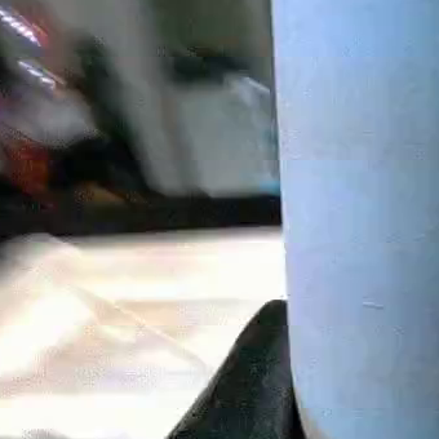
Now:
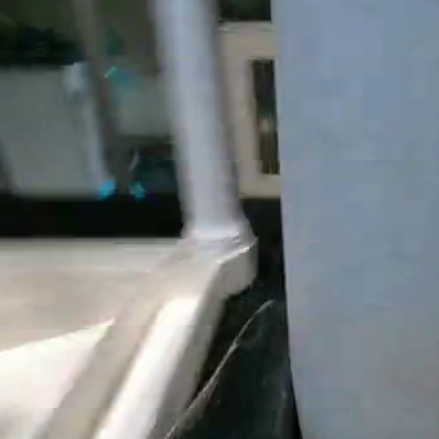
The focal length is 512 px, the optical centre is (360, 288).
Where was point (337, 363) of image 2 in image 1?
moved
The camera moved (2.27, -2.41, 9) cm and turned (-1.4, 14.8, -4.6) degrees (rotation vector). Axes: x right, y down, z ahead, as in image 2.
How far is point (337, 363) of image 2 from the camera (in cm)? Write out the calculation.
In image 1: it moved, so can't triangulate
Estimated depth ≈ 6.0 cm
